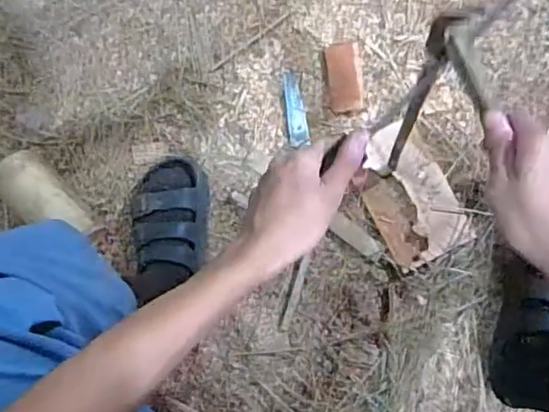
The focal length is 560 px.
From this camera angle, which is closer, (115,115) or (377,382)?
(377,382)

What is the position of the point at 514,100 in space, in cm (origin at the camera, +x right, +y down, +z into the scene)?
(33.8, -14.6, 80.0)

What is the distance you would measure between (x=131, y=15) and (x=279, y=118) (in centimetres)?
27.5

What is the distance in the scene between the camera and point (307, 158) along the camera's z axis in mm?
479

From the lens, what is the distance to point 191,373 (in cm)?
83.9

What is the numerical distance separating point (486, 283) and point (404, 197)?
0.17m

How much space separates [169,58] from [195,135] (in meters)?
0.12

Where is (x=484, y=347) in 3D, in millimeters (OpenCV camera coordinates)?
(297, 200, 775)

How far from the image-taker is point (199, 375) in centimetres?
83.6

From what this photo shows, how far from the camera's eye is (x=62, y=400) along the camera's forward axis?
0.34 metres

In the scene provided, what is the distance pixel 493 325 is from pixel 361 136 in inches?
17.75

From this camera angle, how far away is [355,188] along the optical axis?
2.681ft

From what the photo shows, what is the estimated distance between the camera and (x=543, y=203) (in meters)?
0.39

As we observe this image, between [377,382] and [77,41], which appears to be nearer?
[377,382]

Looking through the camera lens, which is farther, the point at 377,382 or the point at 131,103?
the point at 131,103

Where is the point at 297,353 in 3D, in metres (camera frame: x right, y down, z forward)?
(0.035, 0.219, 0.816)

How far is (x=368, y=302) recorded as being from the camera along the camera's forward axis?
0.81 meters

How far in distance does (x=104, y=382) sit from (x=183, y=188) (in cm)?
48.7

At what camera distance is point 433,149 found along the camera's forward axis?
2.653 feet

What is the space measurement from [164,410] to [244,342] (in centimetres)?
16.1

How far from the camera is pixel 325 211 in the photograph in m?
0.46
